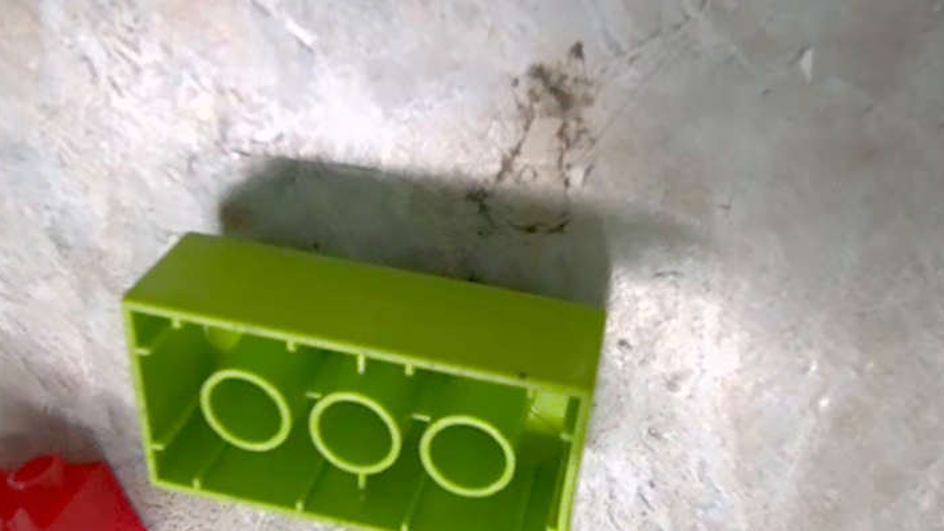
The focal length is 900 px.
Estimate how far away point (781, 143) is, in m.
0.119
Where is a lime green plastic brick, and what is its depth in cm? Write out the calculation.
Location: (365, 396)
Edges: (327, 519), (377, 268)
Size in the image = sqrt((377 - 327)^2 + (519 - 268)^2) = 256 px
Real size: about 3.5 cm
Distance from the camera = focal length * real size / size in the image = 900 * 3.5 / 256 = 12.3 cm
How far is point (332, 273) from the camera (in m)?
0.130
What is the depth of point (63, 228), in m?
0.145
